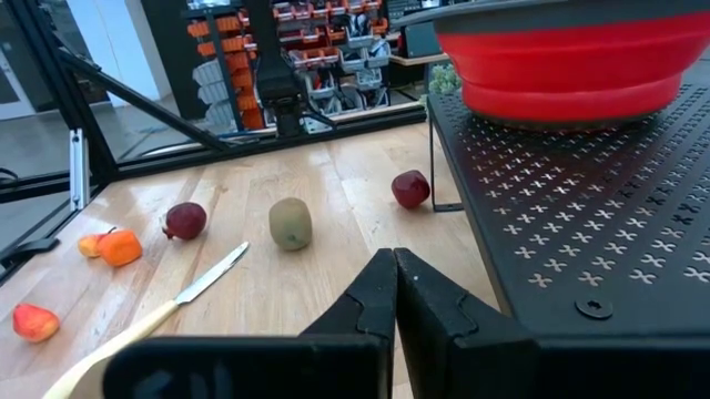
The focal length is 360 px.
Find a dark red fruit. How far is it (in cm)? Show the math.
Pixel: (411, 186)
Endpoints: (395, 197), (426, 181)
Span in the image = √((426 - 395)² + (197 - 181)²) = 35 px
Real span ≈ 4.2 cm
Distance from the camera = focal length · real span / span in the image = 360 · 4.2 / 35 = 43.2 cm
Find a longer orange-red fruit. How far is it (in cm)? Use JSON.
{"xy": [36, 321], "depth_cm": 31.7}
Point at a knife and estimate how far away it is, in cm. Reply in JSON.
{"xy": [141, 328], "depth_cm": 31.1}
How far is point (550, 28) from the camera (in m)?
0.186
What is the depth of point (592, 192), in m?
0.167
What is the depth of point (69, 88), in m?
0.600
